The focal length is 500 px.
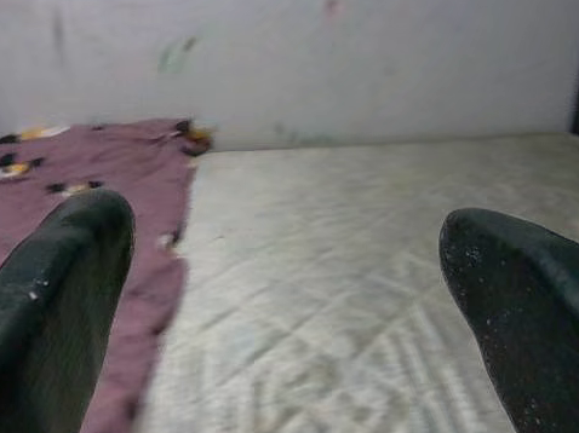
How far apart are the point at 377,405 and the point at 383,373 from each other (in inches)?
2.11

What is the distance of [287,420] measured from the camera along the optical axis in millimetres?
579

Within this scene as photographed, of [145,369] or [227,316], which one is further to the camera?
[227,316]

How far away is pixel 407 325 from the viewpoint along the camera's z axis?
726 millimetres

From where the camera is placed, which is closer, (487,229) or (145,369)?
(487,229)

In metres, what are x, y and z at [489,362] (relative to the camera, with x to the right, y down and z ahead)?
(0.035, 0.026, 0.090)

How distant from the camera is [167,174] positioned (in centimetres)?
118.4

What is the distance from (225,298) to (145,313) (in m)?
0.128

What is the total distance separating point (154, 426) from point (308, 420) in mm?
177

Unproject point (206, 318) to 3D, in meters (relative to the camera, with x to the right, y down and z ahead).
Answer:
(-0.125, 0.153, 0.740)

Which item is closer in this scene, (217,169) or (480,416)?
(480,416)

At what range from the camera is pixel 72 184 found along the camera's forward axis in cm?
110.0

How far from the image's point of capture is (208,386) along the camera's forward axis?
2.049 ft

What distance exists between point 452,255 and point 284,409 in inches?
21.18

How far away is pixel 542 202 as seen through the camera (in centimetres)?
107.9

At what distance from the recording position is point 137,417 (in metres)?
0.575

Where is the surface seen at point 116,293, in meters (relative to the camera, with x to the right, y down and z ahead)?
(-0.034, 0.015, 0.095)

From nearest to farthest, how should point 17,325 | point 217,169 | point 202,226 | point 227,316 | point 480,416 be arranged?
point 17,325, point 480,416, point 227,316, point 202,226, point 217,169

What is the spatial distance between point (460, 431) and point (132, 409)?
369 millimetres

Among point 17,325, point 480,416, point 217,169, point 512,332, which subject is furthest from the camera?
point 217,169

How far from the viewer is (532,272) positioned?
3.02 inches

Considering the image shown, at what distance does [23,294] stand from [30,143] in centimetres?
137.8

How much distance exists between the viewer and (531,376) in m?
0.078
